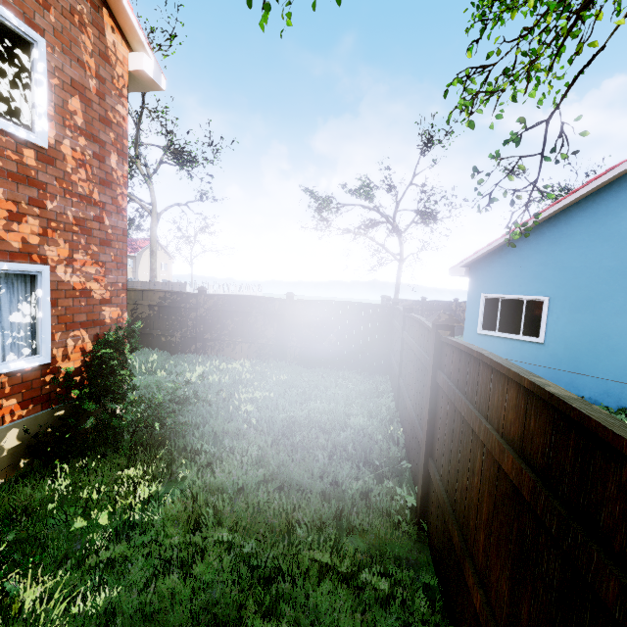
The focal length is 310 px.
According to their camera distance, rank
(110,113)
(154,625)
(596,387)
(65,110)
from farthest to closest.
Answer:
(596,387) → (110,113) → (65,110) → (154,625)

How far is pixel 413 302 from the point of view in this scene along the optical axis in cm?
1748

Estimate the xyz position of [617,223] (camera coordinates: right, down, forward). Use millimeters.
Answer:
(7907, -2330, 8148)

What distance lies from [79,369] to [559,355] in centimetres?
1173

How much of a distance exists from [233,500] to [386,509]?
1893 mm

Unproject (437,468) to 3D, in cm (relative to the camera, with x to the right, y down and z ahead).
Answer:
(131, 164, 331)

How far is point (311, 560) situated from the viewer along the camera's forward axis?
10.3 feet

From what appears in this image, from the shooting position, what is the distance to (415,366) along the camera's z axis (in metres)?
5.06

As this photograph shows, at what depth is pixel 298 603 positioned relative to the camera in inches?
101

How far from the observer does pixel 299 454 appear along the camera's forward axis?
4.71m

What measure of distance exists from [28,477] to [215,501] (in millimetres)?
2367

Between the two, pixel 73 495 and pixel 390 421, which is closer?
pixel 73 495

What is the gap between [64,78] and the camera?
14.8 feet

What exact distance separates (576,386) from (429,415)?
8133mm

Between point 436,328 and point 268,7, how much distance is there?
387 cm

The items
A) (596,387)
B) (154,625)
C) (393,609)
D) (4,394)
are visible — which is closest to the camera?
(154,625)

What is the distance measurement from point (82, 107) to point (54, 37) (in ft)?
2.65

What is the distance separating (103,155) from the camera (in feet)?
17.2

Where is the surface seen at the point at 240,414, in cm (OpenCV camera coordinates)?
(-150, 208, 642)

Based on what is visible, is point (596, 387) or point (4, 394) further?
point (596, 387)

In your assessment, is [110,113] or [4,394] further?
[110,113]

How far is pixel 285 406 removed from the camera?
6918mm

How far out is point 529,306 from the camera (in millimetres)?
9812
